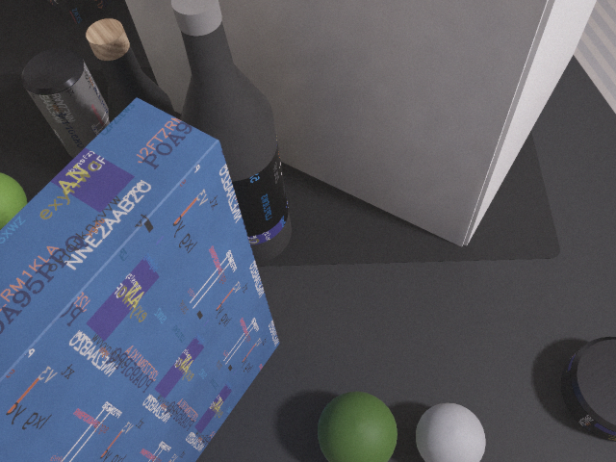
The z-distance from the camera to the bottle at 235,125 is 448 mm.
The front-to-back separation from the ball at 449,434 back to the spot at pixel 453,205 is 95 mm.
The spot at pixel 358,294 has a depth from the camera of 597 mm.
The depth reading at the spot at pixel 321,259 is 619 mm.
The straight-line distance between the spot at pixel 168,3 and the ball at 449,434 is 461 mm.
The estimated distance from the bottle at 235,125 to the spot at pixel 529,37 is 213 mm.
